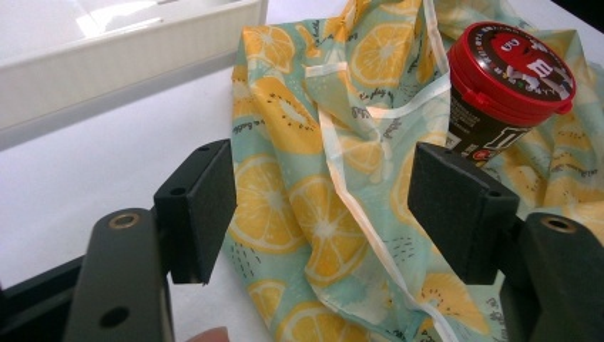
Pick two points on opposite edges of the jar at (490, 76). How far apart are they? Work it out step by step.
True size ≈ 6.2 cm
Edge pixels: (463, 31), (524, 131)
Size in pixels = √((524 − 463)² + (131 − 31)²) = 117 px
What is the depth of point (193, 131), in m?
0.19
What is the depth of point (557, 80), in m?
0.16
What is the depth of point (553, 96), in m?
0.15
